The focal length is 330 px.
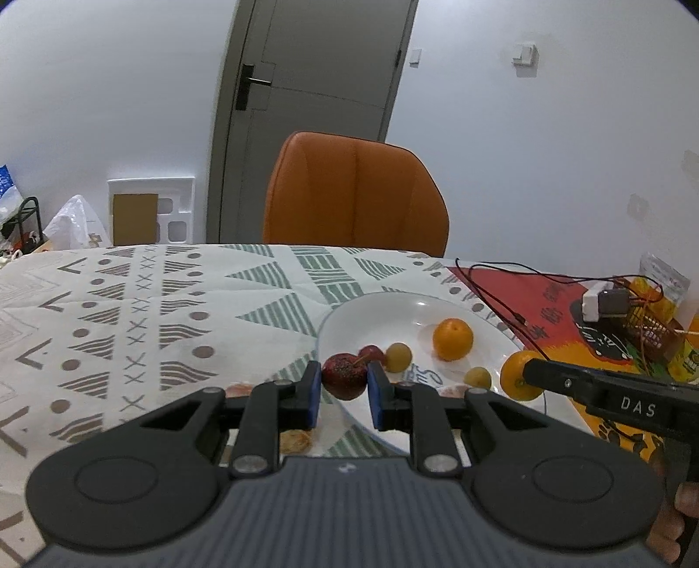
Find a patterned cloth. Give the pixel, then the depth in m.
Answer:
(131, 306), 0.278 m

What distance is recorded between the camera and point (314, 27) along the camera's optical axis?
3.858ft

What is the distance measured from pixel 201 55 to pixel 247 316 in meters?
1.46

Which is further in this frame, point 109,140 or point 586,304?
point 109,140

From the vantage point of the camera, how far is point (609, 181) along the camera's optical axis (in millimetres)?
602

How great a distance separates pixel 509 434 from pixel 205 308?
0.29 metres

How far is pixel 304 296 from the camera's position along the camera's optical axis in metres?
0.36

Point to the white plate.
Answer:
[376, 308]

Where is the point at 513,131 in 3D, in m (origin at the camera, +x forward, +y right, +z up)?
(0.880, 0.556, 0.530)

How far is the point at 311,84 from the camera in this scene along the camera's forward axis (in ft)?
4.42

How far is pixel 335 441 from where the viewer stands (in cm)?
21.2

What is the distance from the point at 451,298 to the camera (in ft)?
1.40

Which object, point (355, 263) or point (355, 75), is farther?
point (355, 75)

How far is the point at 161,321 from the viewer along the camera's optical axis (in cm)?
26.7

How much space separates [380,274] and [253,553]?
0.42 m

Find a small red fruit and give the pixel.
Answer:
(372, 352)

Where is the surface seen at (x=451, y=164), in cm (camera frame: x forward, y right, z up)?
(119.1, 42.5, 50.9)

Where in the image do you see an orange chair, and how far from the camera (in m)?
[356, 197], 0.748 m

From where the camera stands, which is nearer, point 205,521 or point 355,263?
point 205,521

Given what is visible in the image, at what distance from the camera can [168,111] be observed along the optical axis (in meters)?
1.17

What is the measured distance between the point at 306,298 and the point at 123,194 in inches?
56.37
